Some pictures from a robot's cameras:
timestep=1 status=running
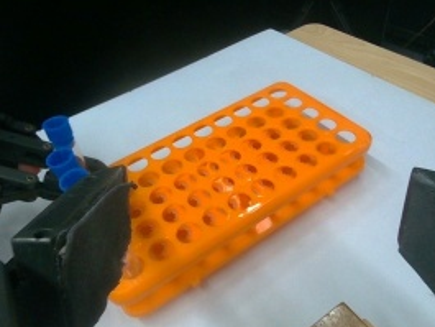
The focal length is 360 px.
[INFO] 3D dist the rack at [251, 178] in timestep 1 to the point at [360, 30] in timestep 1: 1.399 m
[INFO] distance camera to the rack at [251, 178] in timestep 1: 0.284 m
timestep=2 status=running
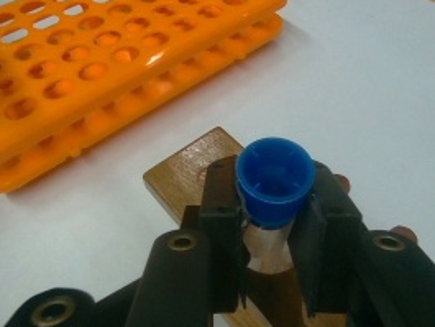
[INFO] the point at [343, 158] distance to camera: 0.228 m
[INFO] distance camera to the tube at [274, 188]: 0.088 m
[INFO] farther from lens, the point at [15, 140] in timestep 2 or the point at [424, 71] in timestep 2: the point at [424, 71] in timestep 2
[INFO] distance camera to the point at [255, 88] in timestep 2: 0.268 m
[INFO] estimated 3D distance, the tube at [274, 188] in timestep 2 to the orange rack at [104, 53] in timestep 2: 0.176 m
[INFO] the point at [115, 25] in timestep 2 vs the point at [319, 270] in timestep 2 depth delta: 0.167 m
